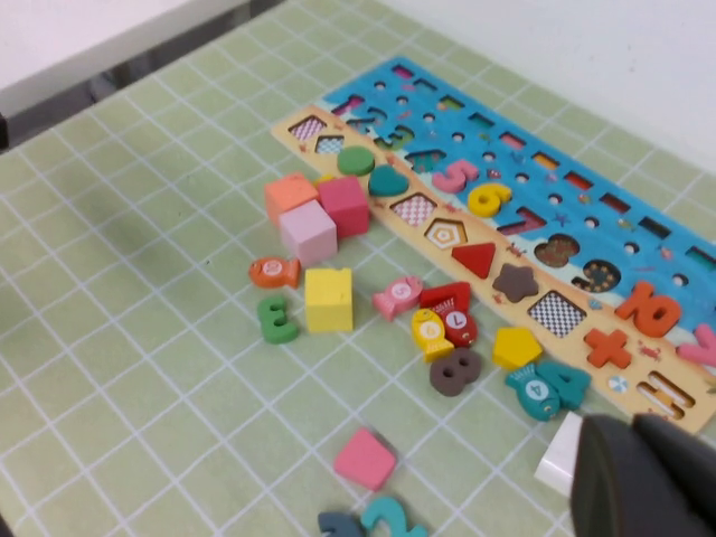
Which is closest to the camera between point 365,44 and point 285,233? Point 285,233.
Depth ordering question: the board at 470,123 in front of point 357,184 relative to the camera? No.
Tell me: point 322,314 or point 227,33, which is nearer the camera? Point 322,314.
i need the depth for point 699,55 Approximately 59.2 centimetres.
What's the camera's distance to point 389,377? Approximately 49.2 centimetres.
In the actual world, the board at 470,123 is how far from point 389,377? Approximately 30.0 centimetres.
Length of the straight line joining point 699,55 and point 285,233? Approximately 39.2 centimetres.
